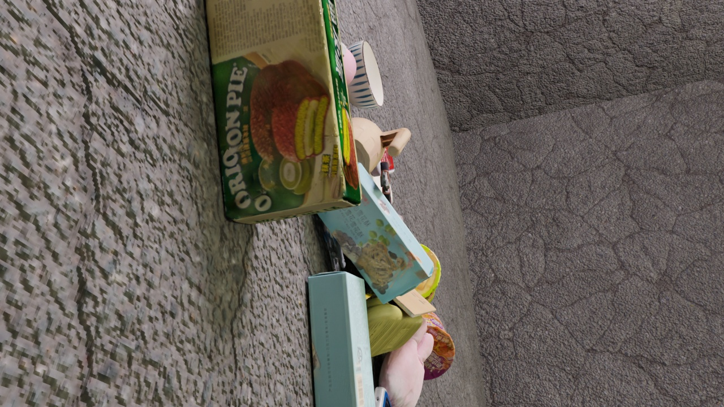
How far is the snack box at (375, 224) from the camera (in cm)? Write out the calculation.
Edges: (357, 165), (433, 271)
True size: about 17.0 cm
Apparent size = sqrt((433 - 357)^2 + (271 - 165)^2) = 130 px
Focal length: about 520 px
Distance = focal length * true size / apparent size = 520 * 17.0 / 130 = 68.0 cm
